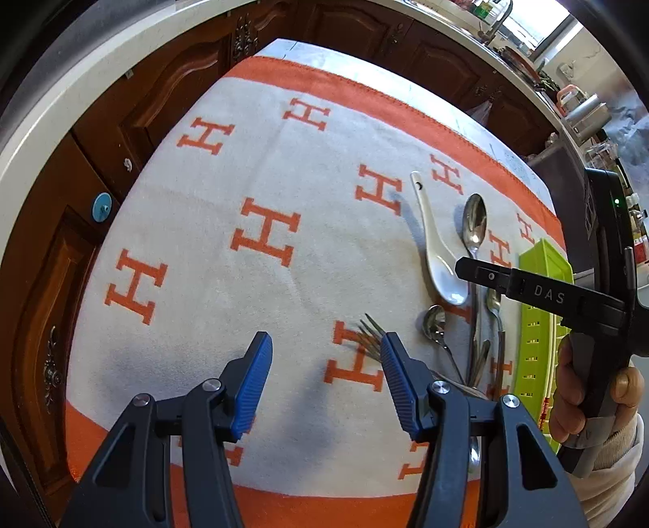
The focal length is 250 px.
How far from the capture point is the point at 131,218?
0.500 ft

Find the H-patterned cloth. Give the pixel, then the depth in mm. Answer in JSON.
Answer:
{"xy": [243, 264], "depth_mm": 168}

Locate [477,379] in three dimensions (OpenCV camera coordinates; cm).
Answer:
(14.3, 9.5, 18.4)

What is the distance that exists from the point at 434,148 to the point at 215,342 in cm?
31.3

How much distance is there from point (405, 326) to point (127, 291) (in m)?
0.214

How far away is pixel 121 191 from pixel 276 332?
0.284 metres

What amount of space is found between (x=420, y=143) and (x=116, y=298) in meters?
0.343

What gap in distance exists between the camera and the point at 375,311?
0.184 metres

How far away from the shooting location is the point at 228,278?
16.3cm

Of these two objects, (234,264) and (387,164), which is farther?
(387,164)

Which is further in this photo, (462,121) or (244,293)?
(462,121)

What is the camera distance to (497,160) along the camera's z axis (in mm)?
322

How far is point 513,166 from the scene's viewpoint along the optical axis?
341 mm

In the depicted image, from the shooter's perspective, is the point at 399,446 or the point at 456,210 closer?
the point at 399,446

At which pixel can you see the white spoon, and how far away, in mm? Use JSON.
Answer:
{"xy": [438, 260], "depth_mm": 205}

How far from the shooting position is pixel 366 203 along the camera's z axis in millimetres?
208

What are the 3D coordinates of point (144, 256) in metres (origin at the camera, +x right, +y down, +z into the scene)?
(-0.132, -0.014, 0.149)

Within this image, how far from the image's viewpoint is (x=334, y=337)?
6.72 inches

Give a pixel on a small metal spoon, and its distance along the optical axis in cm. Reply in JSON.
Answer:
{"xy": [434, 321], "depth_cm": 18.4}

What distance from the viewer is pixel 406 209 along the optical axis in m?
0.218
